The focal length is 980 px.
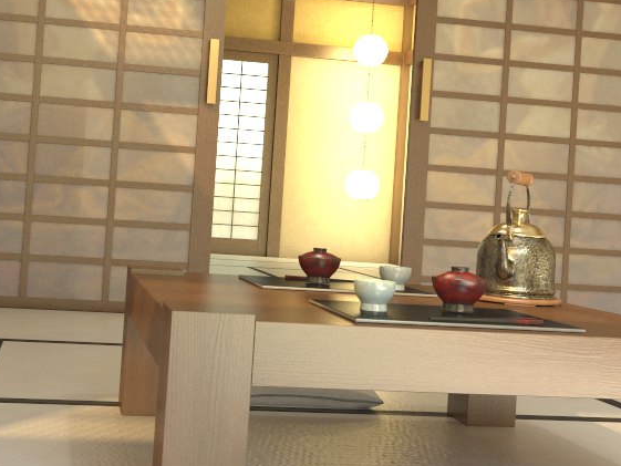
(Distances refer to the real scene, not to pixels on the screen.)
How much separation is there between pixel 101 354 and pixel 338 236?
25.8 ft

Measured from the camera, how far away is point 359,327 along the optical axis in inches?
61.2

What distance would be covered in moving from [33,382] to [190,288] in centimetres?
86

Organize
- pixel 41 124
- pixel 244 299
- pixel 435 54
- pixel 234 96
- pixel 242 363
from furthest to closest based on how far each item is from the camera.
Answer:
pixel 234 96
pixel 435 54
pixel 41 124
pixel 244 299
pixel 242 363

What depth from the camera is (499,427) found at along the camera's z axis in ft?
8.40

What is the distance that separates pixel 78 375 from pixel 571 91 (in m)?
3.16

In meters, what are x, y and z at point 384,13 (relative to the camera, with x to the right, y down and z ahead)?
(0.83, -2.46, 11.04)

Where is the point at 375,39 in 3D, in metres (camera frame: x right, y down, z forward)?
(0.68, -2.03, 10.31)

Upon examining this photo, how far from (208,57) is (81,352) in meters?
1.81

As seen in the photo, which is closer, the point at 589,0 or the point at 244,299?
the point at 244,299

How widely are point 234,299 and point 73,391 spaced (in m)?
0.92

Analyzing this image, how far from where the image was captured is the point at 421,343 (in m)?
1.58

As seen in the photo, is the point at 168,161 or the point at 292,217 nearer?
the point at 168,161

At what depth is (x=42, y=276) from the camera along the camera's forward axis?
14.4 feet

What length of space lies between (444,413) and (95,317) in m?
1.98

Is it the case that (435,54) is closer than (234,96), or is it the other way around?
(435,54)

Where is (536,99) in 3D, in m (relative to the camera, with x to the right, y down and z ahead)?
(1.11, -0.66, 4.95)

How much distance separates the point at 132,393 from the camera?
2335 millimetres

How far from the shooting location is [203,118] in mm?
4536

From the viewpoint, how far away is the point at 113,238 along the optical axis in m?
4.46

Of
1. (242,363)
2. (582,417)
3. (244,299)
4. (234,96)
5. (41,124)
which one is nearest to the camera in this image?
(242,363)

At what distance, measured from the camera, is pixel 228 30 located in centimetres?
1059

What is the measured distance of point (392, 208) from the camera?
11116 mm
